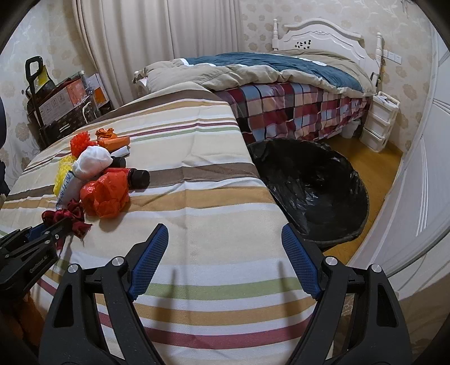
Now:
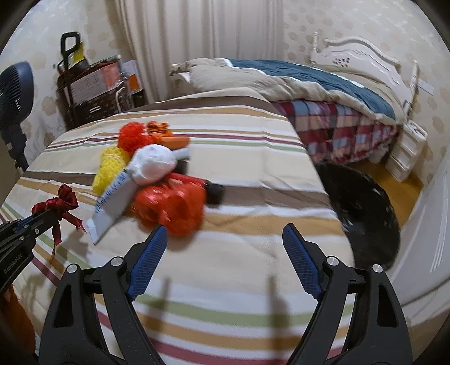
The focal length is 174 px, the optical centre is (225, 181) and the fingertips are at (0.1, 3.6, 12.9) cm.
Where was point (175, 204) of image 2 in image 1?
[100, 190]
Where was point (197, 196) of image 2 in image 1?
[117, 181]
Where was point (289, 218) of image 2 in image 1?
[204, 190]
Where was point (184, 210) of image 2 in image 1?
[107, 194]
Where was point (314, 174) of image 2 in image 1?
[243, 148]
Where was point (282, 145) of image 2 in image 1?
[213, 127]
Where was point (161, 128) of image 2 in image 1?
[107, 133]
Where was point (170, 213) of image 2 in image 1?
[99, 199]
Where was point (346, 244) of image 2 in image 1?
[274, 211]
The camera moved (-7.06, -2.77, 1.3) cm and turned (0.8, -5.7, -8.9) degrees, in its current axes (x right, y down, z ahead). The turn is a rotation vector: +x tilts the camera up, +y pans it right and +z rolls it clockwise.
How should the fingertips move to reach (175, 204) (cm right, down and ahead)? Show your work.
In image 1: (100, 190)
Lens distortion: too large to triangulate
Depth by eye ≈ 14.1 cm
Right of the camera ≈ -4.2 cm
Down from the camera ≈ 2.0 cm
From the fingertips = (right, down, depth) − fingertips = (-4.2, 2.0, 14.1) − (0.1, 3.6, 12.9) = (-4.3, -1.6, 1.2) cm
Is that point where the fingertips would close? no
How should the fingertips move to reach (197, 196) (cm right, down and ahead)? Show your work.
In image 1: (117, 181)
Lens distortion: too large to triangulate
Depth by eye ≈ 15.3 cm
Right of the camera = (x − centre x) × depth / focal length = (197 − 225) × 15.3 / 174 = -2.5 cm
Down from the camera = (y − centre y) × depth / focal length = (196 − 181) × 15.3 / 174 = 1.3 cm
From the fingertips = (right, down, depth) − fingertips = (-2.5, 1.3, 15.3) − (0.1, 3.6, 12.9) = (-2.6, -2.3, 2.4) cm
Is that point where the fingertips would close? no
